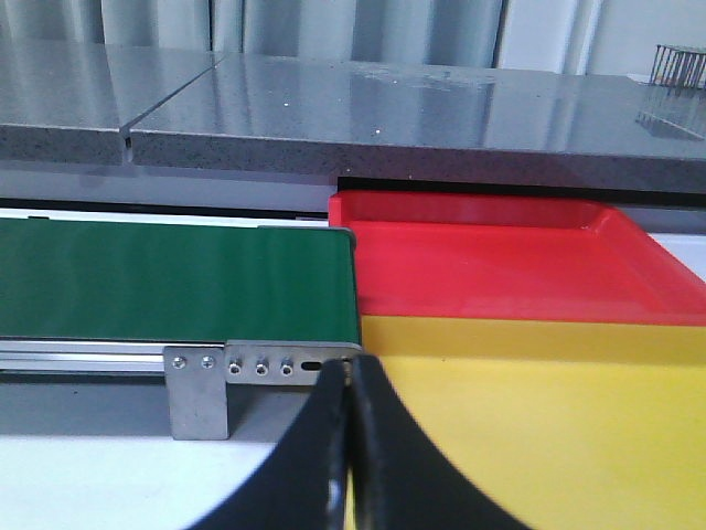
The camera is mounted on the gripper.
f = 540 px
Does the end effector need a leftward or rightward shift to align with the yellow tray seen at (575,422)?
right
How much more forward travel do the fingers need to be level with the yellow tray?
199mm
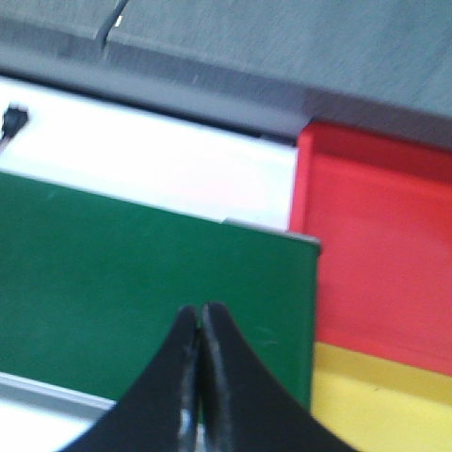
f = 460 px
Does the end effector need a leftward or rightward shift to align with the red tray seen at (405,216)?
right
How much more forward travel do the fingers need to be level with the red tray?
352mm
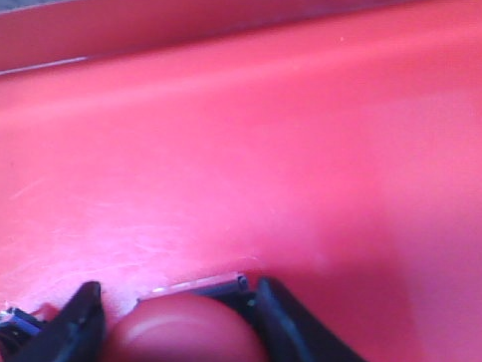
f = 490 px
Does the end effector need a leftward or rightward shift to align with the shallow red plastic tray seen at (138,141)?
left
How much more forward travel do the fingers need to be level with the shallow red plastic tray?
110mm
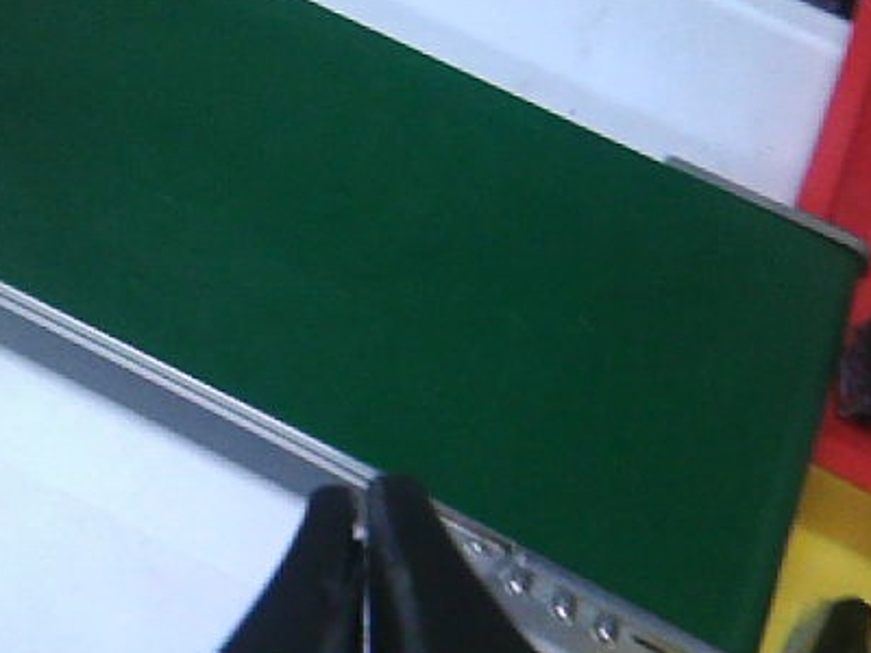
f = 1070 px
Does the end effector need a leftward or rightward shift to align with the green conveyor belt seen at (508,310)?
right
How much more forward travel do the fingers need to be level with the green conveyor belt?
228mm
